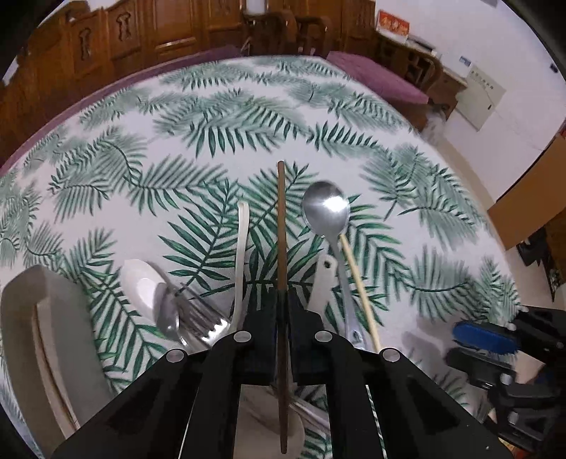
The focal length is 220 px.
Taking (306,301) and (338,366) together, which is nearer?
(338,366)

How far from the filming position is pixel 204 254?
0.543 feet

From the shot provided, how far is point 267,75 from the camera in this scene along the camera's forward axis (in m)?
0.34

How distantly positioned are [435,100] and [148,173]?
1.57m

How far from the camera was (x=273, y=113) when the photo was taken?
26.4 centimetres

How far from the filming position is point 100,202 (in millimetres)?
174

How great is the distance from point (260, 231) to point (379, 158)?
18.4cm

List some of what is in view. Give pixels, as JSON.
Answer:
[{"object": "white wall panel", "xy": [482, 96]}, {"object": "little blue label", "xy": [464, 61]}]

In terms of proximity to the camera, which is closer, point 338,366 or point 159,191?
point 338,366

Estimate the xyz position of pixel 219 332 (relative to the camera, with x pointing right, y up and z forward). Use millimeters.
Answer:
(-45, -66, 141)

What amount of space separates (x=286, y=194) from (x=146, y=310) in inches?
6.11

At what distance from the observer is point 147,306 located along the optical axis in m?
0.13

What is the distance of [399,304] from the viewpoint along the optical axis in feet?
0.54

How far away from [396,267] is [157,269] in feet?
0.68

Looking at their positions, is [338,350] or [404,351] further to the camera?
[404,351]

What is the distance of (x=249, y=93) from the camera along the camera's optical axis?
28.9cm

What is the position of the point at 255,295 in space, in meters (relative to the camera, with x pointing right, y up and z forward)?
(-0.020, -0.041, 0.156)

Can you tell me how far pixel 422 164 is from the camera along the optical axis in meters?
0.26
